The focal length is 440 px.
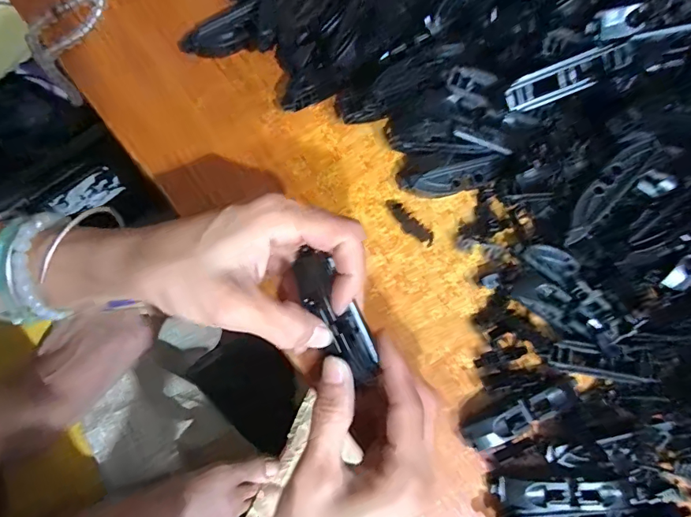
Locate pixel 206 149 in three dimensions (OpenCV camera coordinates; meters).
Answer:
(-0.091, -0.072, 0.289)

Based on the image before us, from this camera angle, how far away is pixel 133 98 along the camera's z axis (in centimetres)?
29.3

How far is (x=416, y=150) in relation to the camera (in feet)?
0.96

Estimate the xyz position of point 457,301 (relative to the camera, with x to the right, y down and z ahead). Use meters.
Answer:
(0.073, 0.028, 0.288)

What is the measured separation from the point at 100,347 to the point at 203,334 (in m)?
0.24

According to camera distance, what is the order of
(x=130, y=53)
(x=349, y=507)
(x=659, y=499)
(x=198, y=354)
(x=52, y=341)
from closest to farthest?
(x=349, y=507) < (x=659, y=499) < (x=130, y=53) < (x=52, y=341) < (x=198, y=354)

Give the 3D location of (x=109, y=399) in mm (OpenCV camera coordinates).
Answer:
(-234, 139, 436)

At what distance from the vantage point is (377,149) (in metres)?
0.30

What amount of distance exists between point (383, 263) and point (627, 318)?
15.3cm

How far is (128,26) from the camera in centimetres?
30.0

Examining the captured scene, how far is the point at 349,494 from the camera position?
19.6cm

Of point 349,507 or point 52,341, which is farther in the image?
point 52,341

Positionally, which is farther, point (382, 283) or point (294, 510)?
point (382, 283)

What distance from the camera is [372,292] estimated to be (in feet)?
0.93

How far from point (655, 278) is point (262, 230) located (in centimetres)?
25.4

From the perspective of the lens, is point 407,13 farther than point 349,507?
Yes

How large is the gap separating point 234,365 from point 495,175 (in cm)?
52.5

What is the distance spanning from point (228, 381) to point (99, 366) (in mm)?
279

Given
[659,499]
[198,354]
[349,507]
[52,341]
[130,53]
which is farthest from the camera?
[198,354]

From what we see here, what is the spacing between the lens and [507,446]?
0.27 m

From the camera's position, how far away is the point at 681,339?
0.28 m

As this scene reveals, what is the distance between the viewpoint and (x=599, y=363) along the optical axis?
0.894 ft

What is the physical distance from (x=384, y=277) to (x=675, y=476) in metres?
0.22
